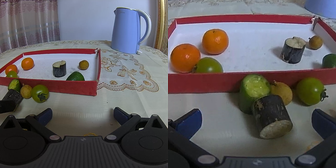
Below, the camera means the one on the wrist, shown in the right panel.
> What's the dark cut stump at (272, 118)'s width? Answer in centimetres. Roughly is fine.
About 3 cm, judging by the image.
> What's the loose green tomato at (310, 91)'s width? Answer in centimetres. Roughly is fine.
About 3 cm, judging by the image.
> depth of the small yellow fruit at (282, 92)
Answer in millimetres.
189 mm from the camera.
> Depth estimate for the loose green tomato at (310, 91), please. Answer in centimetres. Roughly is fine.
Its depth is about 19 cm.
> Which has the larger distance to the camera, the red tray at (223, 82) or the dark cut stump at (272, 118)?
The red tray sits farther back.
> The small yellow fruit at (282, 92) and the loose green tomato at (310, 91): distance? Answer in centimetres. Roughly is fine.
Looks like 3 cm.
